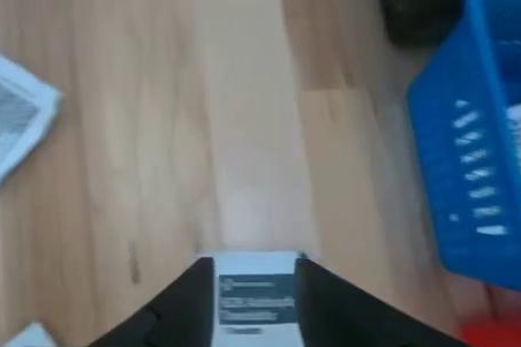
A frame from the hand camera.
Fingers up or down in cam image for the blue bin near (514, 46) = up
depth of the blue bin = 160 millimetres
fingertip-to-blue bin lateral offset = right: 116 millimetres
